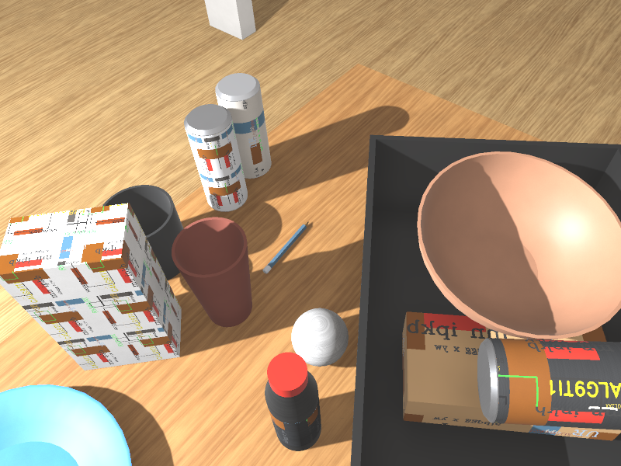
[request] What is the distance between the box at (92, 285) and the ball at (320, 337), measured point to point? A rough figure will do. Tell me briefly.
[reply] ~204 mm
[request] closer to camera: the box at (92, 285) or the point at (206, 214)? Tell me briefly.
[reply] Should be the box at (92, 285).
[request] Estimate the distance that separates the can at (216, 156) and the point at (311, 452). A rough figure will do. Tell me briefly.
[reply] Just about 325 mm.
